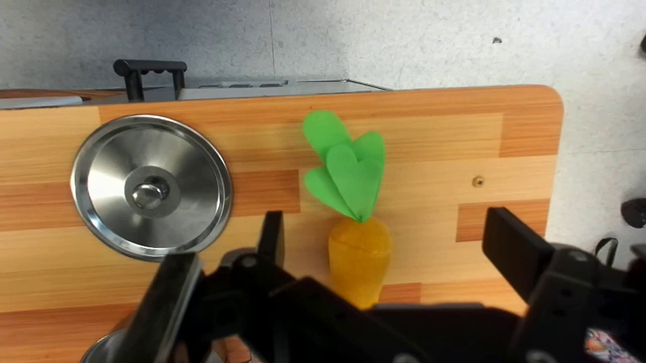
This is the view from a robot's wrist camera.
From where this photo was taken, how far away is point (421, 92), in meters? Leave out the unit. 0.231
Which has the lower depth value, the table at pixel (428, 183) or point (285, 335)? point (285, 335)
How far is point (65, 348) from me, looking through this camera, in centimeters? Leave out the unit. 27.2
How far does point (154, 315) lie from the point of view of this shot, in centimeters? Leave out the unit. 8.5
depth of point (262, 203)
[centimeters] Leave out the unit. 24.9
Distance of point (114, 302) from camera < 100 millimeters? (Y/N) N
